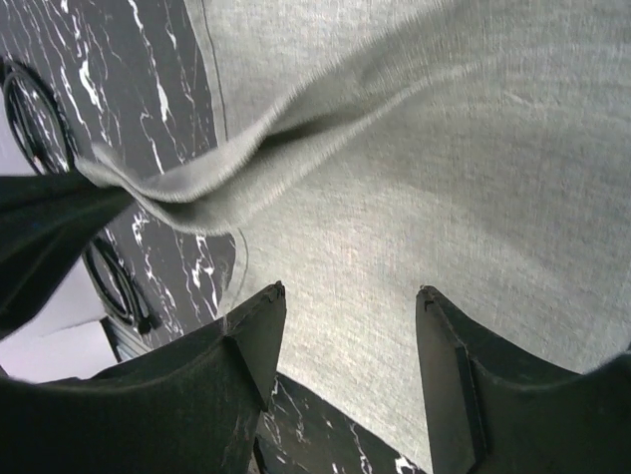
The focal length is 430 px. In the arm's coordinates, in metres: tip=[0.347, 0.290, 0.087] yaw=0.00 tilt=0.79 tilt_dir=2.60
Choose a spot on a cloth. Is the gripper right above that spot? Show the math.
Cloth: pixel (467, 147)
Spot straight below the gripper: (445, 230)
Offset right in the picture ≈ 0.006 m
Offset up in the picture ≈ 0.038 m
Picture right, in the arm's axes = (cos(yaw), sin(yaw)) = (cos(0.00), sin(0.00)) = (1.000, 0.000)
Picture up, in the arm's axes = (-sin(yaw), cos(yaw)) = (0.000, 1.000)
Move = offset right × picture right + offset up × picture up = 0.006 × (1.000, 0.000) + 0.038 × (0.000, 1.000) = (0.006, 0.038) m
New position = tip + move = (0.347, 0.290) + (0.006, 0.038) = (0.353, 0.328) m
Distance to move = √(0.006² + 0.038²) = 0.038 m
Lined up (within 0.02 m)? 0.038 ≥ 0.02, so no
